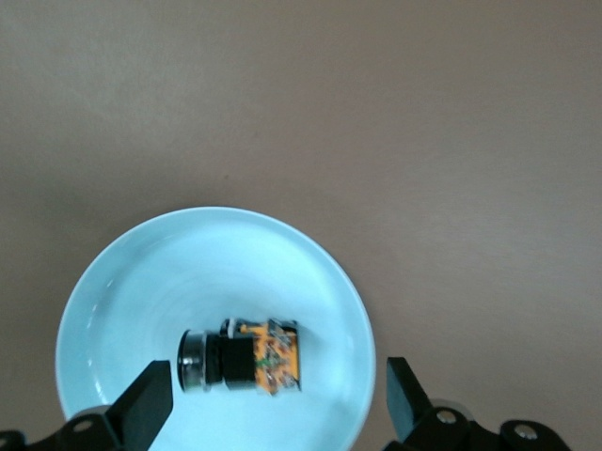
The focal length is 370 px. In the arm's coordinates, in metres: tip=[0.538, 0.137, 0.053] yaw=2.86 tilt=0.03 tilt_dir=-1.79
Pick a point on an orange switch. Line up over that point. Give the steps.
Orange switch: at (242, 355)
Going straight down, the gripper lands at: (286, 333)
Gap right in the image ~ -0.025 m
Gap up in the image ~ -0.011 m
Image right, in the arm's axes = (cos(yaw), sin(yaw)) = (cos(2.86), sin(2.86)) = (-0.961, 0.278)
Image up, in the arm's axes = (-sin(yaw), cos(yaw)) = (-0.278, -0.961)
Move = gap right * image right + gap up * image up = -0.025 * (-0.961, 0.278) + (-0.011) * (-0.278, -0.961) = (0.027, 0.004) m
Target = tip + move = (0.538, 0.137) + (0.027, 0.004) = (0.565, 0.141) m
Length of the move = sqrt(0.027**2 + 0.004**2) = 0.027 m
Lined up to begin with (within 0.02 m)? 0.027 >= 0.02, so no
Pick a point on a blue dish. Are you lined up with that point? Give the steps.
Blue dish: at (104, 283)
Going straight down, the gripper lands at: (286, 333)
Gap right in the image ~ -0.113 m
Gap up in the image ~ 0.027 m
Image right, in the arm's axes = (cos(yaw), sin(yaw)) = (cos(2.86), sin(2.86)) = (-0.961, 0.278)
Image up, in the arm's axes = (-sin(yaw), cos(yaw)) = (-0.278, -0.961)
Move = gap right * image right + gap up * image up = -0.113 * (-0.961, 0.278) + 0.027 * (-0.278, -0.961) = (0.101, -0.057) m
Target = tip + move = (0.538, 0.137) + (0.101, -0.057) = (0.639, 0.080) m
Length of the move = sqrt(0.101**2 + (-0.057)**2) = 0.116 m
Lined up (within 0.02 m)? 0.116 >= 0.02, so no
